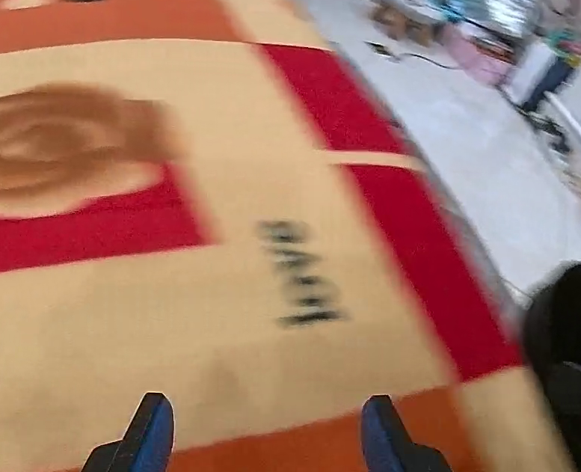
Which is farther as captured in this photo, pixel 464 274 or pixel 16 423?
pixel 464 274

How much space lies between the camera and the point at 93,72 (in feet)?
0.826

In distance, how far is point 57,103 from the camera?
0.226 meters

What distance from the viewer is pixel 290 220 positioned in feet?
0.707

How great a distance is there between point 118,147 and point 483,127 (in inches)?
57.17

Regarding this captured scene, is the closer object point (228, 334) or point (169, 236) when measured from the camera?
point (228, 334)

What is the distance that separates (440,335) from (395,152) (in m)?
0.125

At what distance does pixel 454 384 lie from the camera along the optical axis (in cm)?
18.4

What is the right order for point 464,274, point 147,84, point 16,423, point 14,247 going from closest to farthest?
point 16,423, point 14,247, point 464,274, point 147,84

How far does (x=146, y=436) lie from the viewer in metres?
0.091

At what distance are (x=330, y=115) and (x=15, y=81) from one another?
196 mm

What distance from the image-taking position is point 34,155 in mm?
199

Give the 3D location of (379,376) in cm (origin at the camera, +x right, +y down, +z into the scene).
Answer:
(3.6, 5.6, 17.7)

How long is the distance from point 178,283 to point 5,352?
73mm

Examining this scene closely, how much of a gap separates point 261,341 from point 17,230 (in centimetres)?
11.3

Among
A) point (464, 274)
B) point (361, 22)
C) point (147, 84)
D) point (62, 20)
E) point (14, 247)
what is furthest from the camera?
point (361, 22)

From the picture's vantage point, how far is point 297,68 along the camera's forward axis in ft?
1.018

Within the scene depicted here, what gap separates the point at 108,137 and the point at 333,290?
13.5 centimetres

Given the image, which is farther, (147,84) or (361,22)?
(361,22)

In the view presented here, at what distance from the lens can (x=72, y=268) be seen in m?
0.168

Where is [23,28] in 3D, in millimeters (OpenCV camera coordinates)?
(-188, -157, 270)

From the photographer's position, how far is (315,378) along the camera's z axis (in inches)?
6.64

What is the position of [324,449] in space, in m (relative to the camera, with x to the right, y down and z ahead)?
(0.013, 0.075, 0.151)
